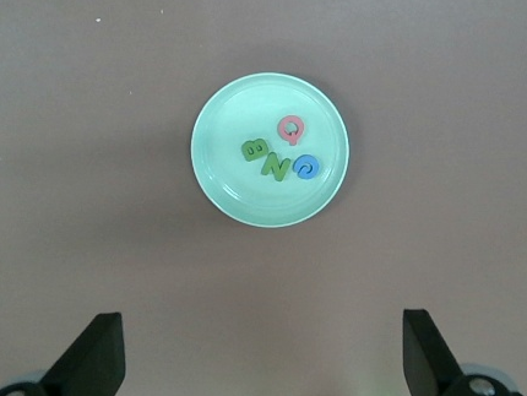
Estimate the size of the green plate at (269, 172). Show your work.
True size ≈ 19.7 cm
Opposite edges: (215, 95), (325, 205)
Size in pixels = √((325 − 215)² + (205 − 95)²) = 156 px
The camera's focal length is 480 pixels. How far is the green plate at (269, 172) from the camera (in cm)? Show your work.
Distance from the camera = focal length × true size / size in pixels = 480 × 19.7 / 156 = 60.6 cm
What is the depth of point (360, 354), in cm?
67.6
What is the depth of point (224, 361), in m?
0.682
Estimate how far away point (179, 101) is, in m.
0.612
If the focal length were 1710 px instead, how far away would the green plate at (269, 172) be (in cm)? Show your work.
Distance from the camera = focal length × true size / size in pixels = 1710 × 19.7 / 156 = 215.9 cm
